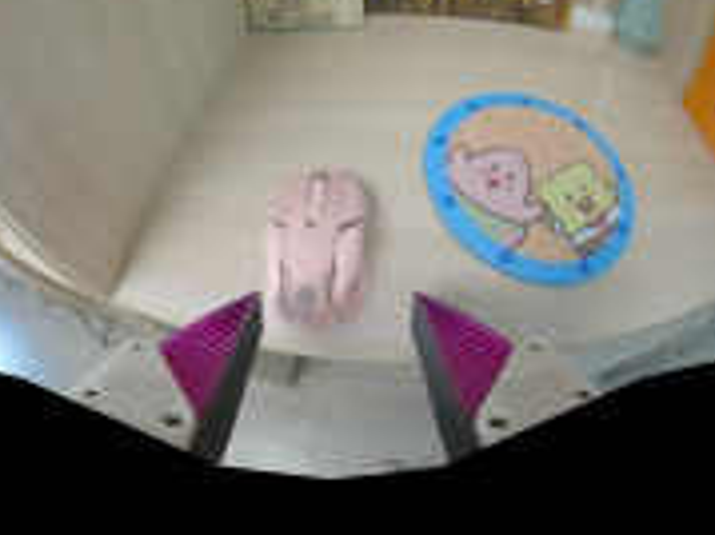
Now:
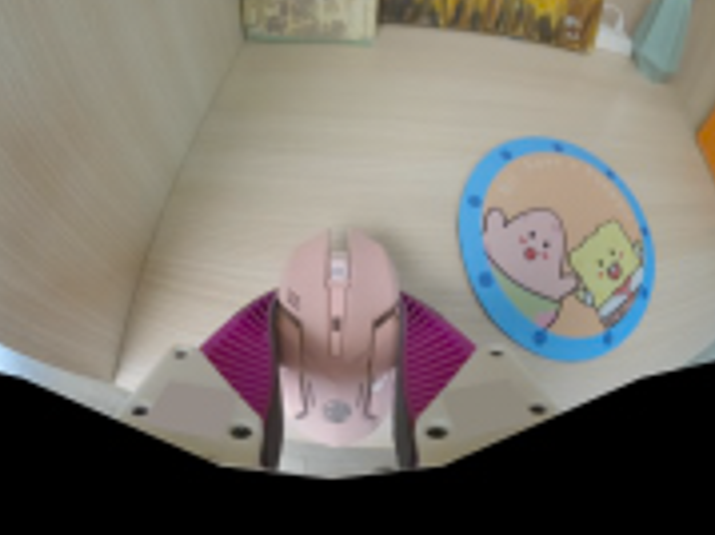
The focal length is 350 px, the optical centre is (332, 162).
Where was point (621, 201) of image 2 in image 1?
[592, 147]
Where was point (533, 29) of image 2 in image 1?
[508, 10]
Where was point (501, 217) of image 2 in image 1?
[464, 153]
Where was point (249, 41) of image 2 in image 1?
[254, 31]
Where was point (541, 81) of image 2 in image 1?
[514, 52]
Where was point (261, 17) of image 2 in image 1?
[263, 10]
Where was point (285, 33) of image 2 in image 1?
[284, 23]
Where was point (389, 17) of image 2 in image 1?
[375, 6]
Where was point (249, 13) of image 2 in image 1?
[253, 7]
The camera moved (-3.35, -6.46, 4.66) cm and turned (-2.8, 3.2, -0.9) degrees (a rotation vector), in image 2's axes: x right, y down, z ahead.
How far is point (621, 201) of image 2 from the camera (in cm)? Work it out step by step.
Same point in image 1: (592, 147)
Lens distortion: too large to triangulate
Depth ~ 25.2 cm
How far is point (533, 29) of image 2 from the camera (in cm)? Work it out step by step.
Same point in image 1: (508, 10)
Lens distortion: too large to triangulate
Depth ~ 40.3 cm
